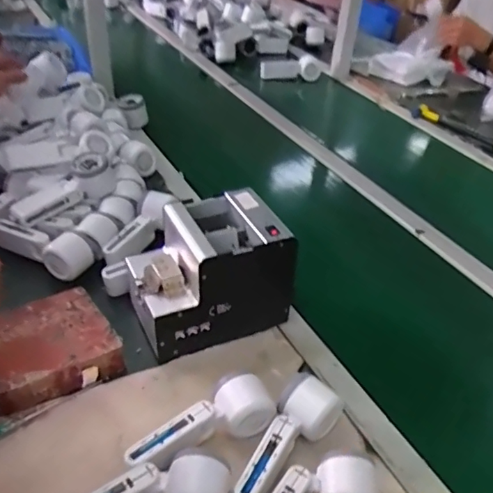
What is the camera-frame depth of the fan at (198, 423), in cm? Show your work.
Opposite edges: (130, 467), (258, 378)
True size parallel to the image plane ≈ 16.6 cm
Size in the image = √((258 - 130)² + (467 - 378)²) = 156 px
Focal length ≈ 520 px
Depth = focal length × true size / size in the image = 520 × 16.6 / 156 = 55.3 cm
